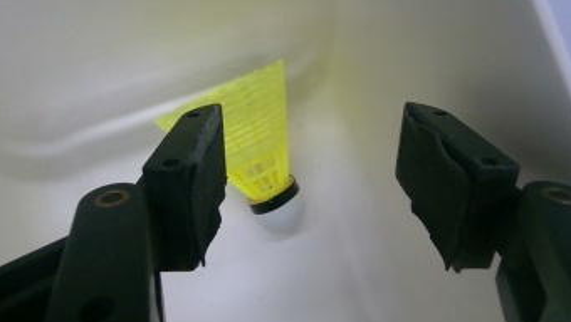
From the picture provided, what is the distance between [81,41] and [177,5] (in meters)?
0.04

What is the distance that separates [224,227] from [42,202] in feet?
0.32

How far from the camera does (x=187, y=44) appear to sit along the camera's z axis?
186mm

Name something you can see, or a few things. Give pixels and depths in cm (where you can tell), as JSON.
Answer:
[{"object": "bin", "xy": [435, 46]}, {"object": "shuttlecock", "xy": [266, 150], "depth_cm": 17.5}]

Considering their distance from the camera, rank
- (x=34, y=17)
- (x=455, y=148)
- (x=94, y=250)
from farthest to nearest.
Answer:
(x=34, y=17) → (x=455, y=148) → (x=94, y=250)

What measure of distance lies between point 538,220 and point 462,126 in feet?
0.11

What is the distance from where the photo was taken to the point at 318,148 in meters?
0.20

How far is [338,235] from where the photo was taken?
8.02 inches

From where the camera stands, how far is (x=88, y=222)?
0.221 ft

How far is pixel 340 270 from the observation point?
0.667 feet

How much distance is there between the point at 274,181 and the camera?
17.5 centimetres

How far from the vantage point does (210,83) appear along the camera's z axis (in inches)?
7.86

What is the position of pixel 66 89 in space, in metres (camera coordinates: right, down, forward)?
(-0.112, -0.037, 0.185)

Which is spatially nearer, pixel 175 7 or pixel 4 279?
pixel 4 279

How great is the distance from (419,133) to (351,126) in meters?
0.10

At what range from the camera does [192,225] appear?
0.08 m

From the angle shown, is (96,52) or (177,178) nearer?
(177,178)

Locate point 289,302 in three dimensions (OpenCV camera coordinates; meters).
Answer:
(0.002, 0.077, 0.202)
